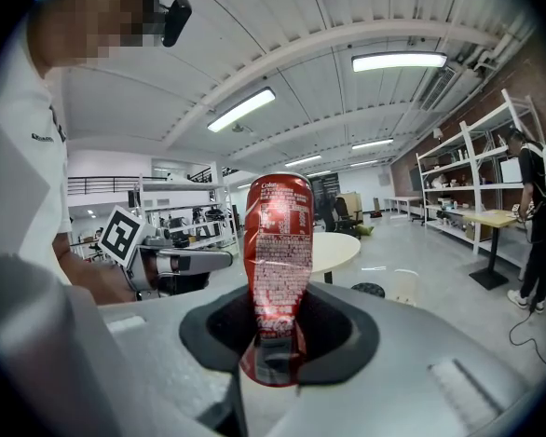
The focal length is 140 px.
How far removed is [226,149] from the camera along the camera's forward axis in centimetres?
337.4

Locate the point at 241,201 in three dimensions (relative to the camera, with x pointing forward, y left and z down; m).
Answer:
(5.640, 1.272, -0.677)

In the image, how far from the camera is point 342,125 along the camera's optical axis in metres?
2.71

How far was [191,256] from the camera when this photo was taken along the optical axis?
0.563 feet

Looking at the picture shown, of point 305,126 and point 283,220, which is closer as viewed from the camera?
point 283,220

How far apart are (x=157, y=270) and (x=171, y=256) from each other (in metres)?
0.03

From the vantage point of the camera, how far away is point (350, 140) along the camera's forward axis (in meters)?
3.57

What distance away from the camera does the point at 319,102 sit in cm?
193.9

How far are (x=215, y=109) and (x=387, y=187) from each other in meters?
5.70

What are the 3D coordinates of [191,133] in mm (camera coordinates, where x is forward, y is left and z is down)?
(2306, 1627, -1642)

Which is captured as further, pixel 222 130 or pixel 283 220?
pixel 222 130

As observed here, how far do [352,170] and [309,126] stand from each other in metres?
3.04

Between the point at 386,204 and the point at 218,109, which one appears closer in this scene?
the point at 218,109

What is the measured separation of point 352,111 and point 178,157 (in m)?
3.78

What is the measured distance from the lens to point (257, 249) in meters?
0.09

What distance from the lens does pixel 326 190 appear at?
5.04 m

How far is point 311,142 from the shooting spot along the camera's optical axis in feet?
11.72

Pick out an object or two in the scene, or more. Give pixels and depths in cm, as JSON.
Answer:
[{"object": "can", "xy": [277, 257], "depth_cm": 8.9}]
